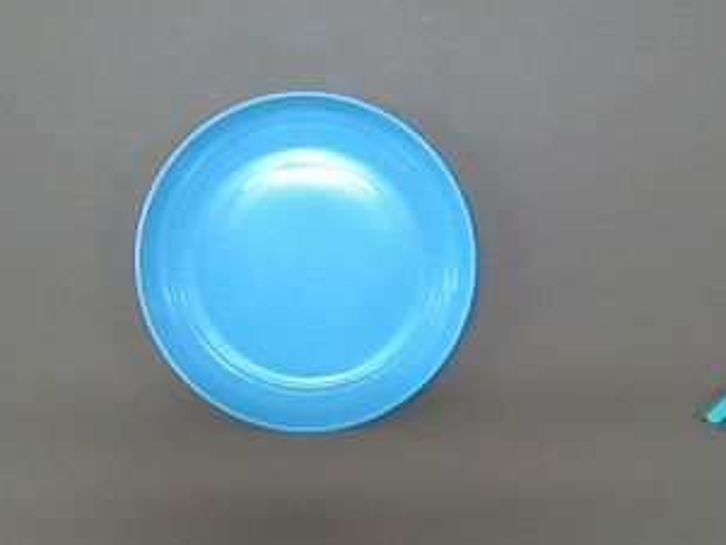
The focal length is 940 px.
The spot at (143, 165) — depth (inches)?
Around 22.0 inches.
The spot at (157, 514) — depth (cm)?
Around 57.5 centimetres.
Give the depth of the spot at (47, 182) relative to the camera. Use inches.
Around 22.0 inches.
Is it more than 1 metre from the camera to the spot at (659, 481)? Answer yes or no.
No.
